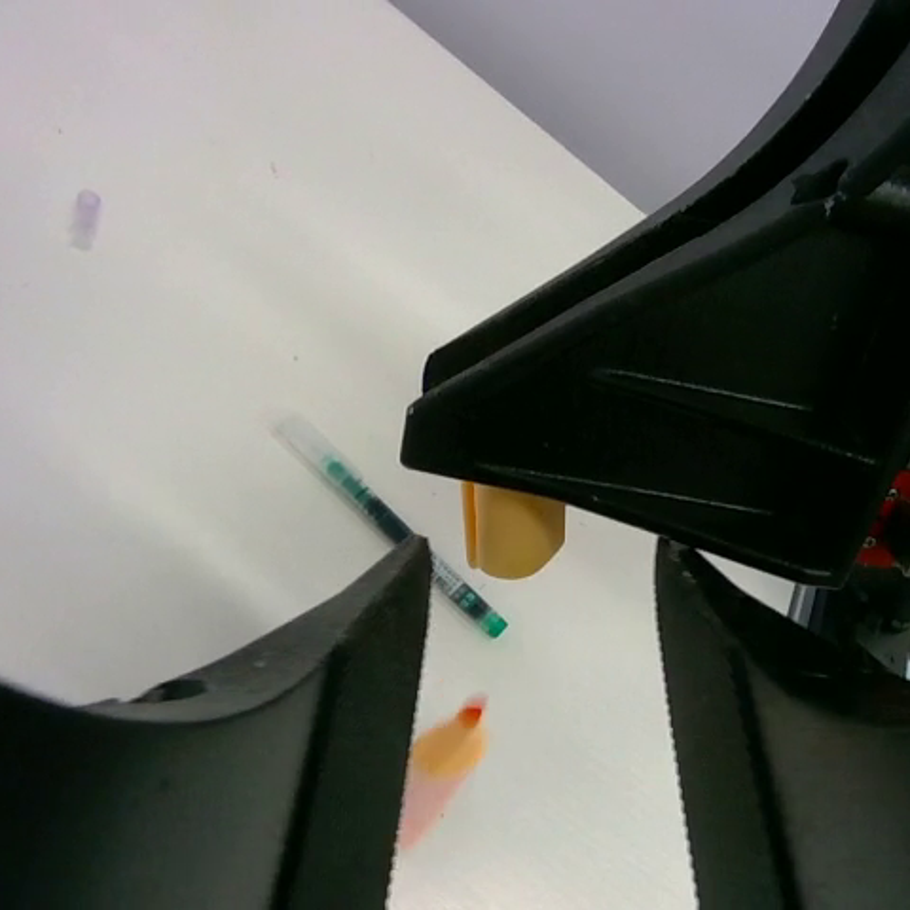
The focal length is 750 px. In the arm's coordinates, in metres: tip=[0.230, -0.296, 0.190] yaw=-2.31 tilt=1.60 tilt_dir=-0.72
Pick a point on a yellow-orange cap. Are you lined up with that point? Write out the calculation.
Yellow-orange cap: pixel (512, 529)
Spot straight below the gripper: (537, 551)
Gap right in the image ≈ -0.006 m
Gap up in the image ≈ 0.002 m
Image right, in the arm's axes = (cos(yaw), sin(yaw)) = (cos(-2.31), sin(-2.31)) = (-0.674, -0.739)
Image up, in the arm's axes = (-sin(yaw), cos(yaw)) = (0.739, -0.674)
Move = gap right × image right + gap up × image up = -0.006 × (-0.674, -0.739) + 0.002 × (0.739, -0.674) = (0.006, 0.003) m
Goal = tip + move = (0.230, -0.296) + (0.006, 0.003) = (0.236, -0.293) m
Distance to move = √(0.006² + 0.003²) = 0.007 m
Lined up (within 0.02 m)? 0.007 < 0.02, so yes
